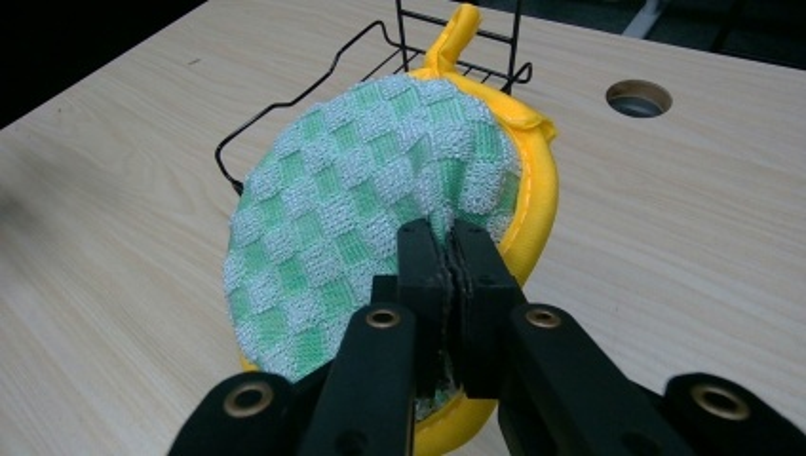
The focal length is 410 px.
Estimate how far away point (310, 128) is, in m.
0.154
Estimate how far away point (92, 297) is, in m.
0.297
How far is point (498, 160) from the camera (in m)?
0.114
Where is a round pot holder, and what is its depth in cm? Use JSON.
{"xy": [424, 147], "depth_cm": 11.5}
